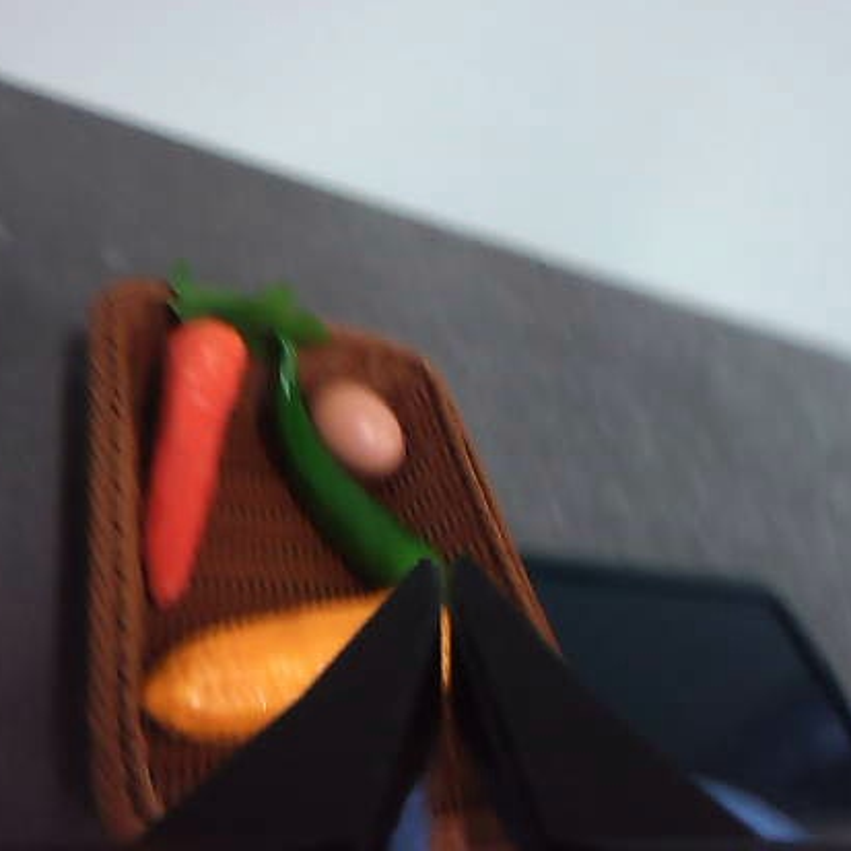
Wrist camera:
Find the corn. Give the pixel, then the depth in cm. (256,672), 33.8 cm
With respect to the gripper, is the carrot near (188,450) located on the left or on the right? left
